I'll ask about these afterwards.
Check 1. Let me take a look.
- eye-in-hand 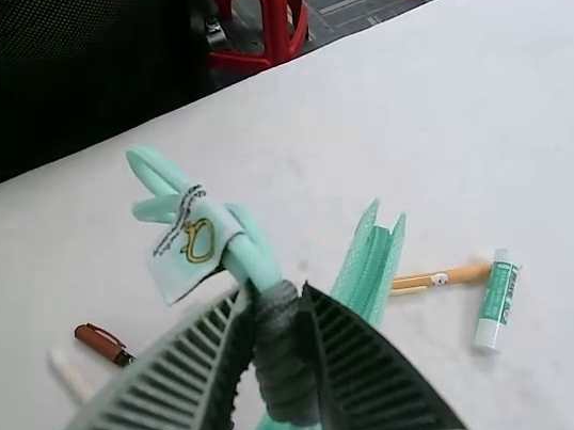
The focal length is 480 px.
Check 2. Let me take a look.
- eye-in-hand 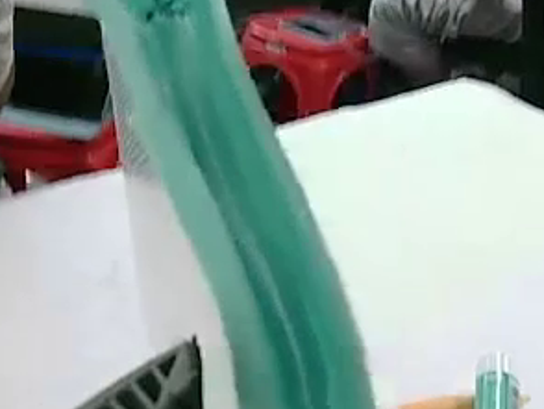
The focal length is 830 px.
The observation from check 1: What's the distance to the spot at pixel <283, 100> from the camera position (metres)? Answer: 0.52 m
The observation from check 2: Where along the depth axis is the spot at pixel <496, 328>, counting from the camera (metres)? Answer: 0.45 m
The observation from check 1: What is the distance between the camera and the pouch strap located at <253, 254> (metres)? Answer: 0.13 m
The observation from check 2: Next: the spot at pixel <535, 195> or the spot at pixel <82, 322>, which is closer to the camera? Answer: The spot at pixel <82, 322>
